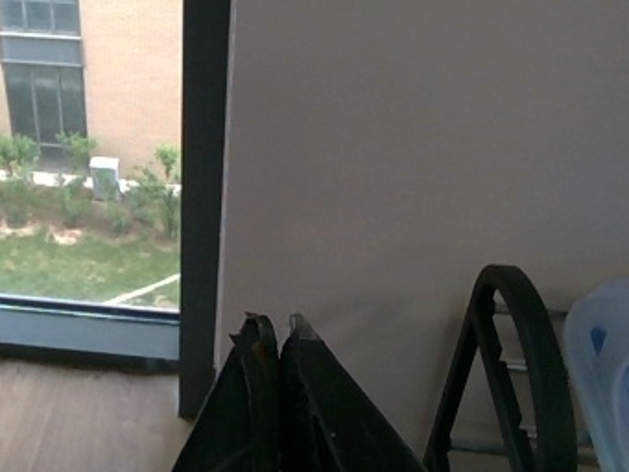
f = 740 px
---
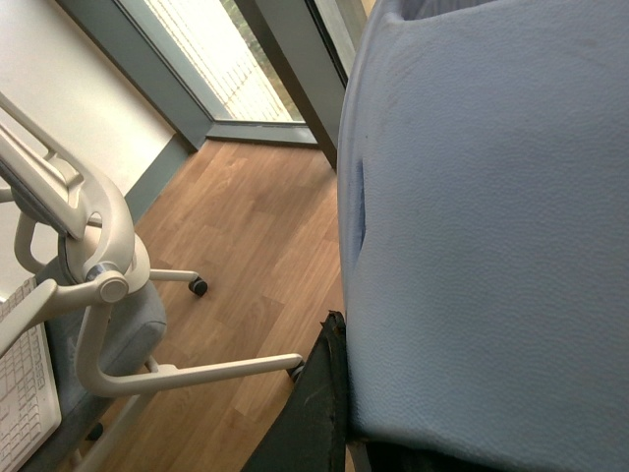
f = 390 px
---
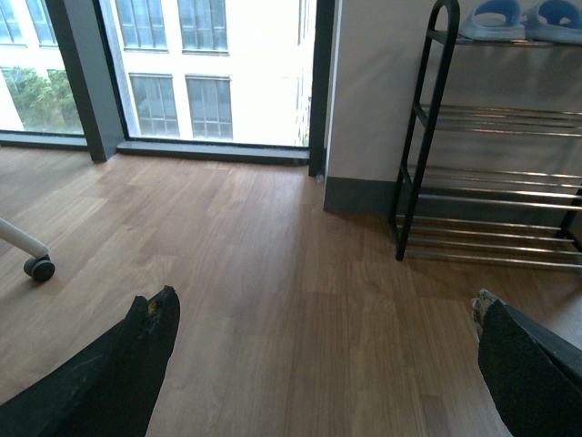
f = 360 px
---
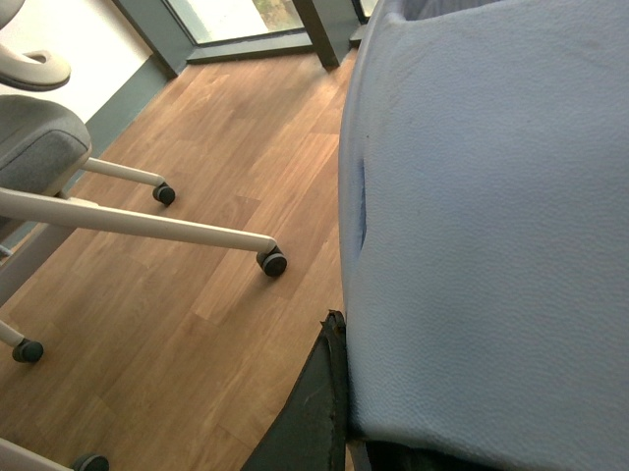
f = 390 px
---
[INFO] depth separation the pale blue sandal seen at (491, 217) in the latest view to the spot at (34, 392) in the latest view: 82.4 centimeters
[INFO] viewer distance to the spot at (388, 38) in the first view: 49.0 centimeters
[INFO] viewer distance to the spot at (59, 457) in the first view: 96.9 centimeters
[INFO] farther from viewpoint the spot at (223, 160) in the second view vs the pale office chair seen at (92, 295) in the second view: the spot at (223, 160) in the second view
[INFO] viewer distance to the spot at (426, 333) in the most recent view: 6.7 centimeters
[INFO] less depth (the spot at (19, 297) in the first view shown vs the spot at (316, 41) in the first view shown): the spot at (316, 41) in the first view shown
